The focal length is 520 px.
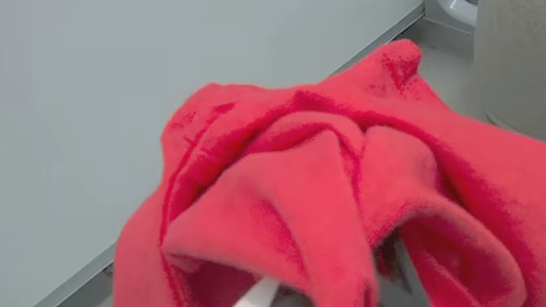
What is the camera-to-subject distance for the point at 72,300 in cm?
65.3

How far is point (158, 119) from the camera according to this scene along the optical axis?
1.839ft

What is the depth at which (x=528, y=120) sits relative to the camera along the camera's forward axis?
0.46 meters

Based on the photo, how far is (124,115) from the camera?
53.2 centimetres

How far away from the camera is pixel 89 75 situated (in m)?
0.49

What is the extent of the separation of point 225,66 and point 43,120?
0.643 ft

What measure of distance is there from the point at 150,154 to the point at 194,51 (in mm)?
119

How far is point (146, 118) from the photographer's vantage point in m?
0.55

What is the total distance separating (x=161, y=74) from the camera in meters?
0.54

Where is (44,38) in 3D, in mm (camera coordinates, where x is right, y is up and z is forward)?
(-187, 95, 455)

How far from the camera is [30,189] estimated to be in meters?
0.50

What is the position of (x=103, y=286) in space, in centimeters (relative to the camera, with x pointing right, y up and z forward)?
(-20.7, -16.4, 65.3)
